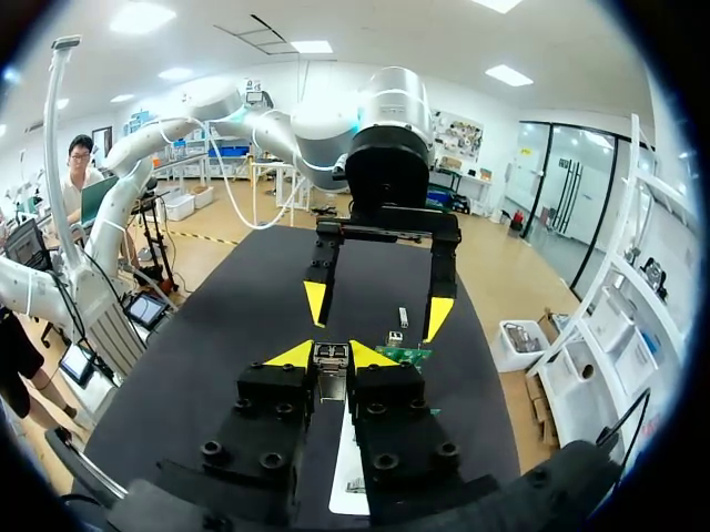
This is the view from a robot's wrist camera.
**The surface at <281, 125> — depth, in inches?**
15.5 inches.

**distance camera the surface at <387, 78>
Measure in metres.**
0.254 metres.

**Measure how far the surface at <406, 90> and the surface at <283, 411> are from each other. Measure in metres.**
0.335 metres.

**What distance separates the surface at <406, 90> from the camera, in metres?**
0.237 metres.

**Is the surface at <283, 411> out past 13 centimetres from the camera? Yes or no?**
No.

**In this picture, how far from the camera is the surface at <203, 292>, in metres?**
0.473 metres.

